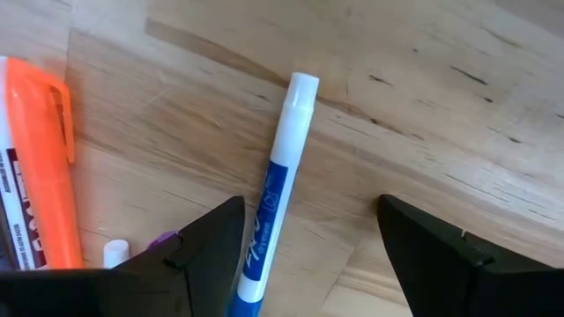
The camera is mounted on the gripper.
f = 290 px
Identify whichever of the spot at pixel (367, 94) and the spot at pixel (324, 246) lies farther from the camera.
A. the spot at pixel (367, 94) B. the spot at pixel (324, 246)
B
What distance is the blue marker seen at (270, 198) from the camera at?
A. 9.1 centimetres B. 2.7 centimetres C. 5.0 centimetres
A
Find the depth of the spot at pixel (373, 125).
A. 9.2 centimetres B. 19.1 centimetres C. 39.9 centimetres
A
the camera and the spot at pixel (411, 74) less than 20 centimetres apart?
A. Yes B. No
A
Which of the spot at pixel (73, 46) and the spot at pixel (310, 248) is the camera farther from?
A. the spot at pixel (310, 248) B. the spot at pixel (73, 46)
A
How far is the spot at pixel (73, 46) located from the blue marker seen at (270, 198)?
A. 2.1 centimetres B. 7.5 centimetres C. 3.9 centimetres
B
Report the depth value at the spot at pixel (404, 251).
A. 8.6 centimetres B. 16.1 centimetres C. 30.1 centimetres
A
